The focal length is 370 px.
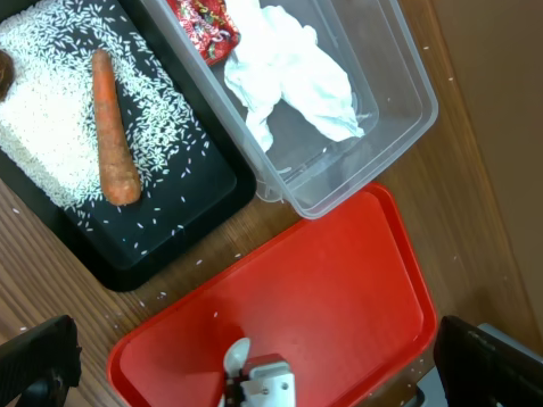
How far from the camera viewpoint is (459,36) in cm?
47.2

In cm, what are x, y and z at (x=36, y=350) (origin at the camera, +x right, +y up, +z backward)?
(-5.0, -3.2, -7.7)

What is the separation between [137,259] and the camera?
39.5 cm

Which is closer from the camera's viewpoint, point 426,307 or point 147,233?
point 147,233

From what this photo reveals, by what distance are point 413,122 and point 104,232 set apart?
1.104ft

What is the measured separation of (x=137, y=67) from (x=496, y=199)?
21.54 inches

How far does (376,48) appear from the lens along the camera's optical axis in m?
0.39

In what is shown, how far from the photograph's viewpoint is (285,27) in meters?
0.36

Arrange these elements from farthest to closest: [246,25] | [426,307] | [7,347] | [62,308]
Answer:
[426,307]
[62,308]
[246,25]
[7,347]

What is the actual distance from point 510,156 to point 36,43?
57.9 cm

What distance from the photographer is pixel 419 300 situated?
562mm

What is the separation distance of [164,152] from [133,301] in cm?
16.9

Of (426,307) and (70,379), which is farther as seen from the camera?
(426,307)

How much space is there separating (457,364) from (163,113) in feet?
1.16

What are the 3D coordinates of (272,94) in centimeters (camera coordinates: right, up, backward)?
(0.1, 11.4, -38.6)

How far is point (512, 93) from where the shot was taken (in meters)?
0.46

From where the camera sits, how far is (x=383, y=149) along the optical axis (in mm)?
372

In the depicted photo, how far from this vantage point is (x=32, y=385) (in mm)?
77

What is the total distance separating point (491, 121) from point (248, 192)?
350 millimetres

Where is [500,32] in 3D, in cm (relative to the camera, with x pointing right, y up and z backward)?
(26.0, 19.5, -42.5)

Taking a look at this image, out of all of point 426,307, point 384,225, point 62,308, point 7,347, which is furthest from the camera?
point 426,307

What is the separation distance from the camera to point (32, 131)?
1.091 feet

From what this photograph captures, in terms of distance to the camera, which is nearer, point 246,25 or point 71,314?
point 246,25
